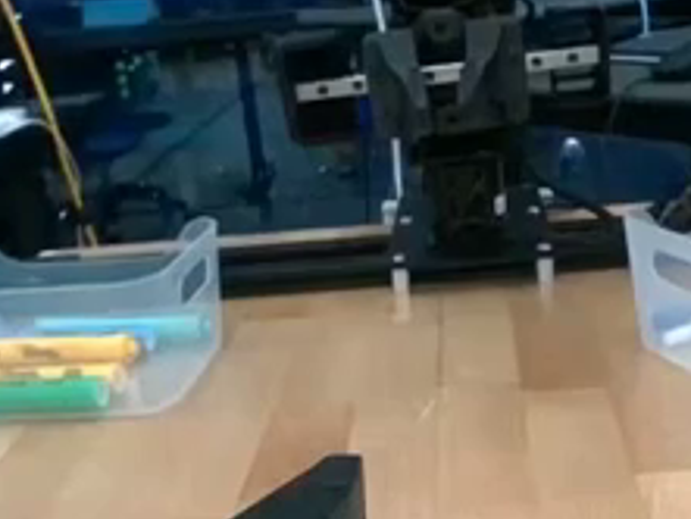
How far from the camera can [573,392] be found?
55.7cm

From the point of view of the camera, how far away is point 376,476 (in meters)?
0.496

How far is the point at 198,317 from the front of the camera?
650 mm

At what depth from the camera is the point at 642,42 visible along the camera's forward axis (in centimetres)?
138.4

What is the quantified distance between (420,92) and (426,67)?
0.078 feet

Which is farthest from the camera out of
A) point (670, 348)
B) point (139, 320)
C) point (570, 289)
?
point (570, 289)

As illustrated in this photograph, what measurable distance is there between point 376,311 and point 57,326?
0.718 ft

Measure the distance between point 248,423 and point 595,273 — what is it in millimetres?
310

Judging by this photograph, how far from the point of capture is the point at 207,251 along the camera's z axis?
662mm

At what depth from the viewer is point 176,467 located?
1.756 ft

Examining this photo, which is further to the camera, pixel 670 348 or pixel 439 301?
pixel 439 301

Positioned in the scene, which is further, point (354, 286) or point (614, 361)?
point (354, 286)

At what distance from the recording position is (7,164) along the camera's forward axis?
2.239 metres

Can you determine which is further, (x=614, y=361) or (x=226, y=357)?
(x=226, y=357)

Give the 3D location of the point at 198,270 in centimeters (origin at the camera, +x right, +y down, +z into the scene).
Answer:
(-8.9, 0.8, 64.5)

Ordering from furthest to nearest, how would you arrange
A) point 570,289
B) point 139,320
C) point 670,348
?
point 570,289 → point 139,320 → point 670,348

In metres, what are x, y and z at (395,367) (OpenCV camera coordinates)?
(0.032, 0.067, 0.625)

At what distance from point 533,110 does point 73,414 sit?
1.052 feet

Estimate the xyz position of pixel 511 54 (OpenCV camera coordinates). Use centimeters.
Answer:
(9.2, -11.2, 55.5)

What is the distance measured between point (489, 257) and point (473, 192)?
50 millimetres

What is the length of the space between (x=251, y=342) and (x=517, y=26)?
0.280m

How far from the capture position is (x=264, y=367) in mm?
652

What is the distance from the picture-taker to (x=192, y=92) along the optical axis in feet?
11.433
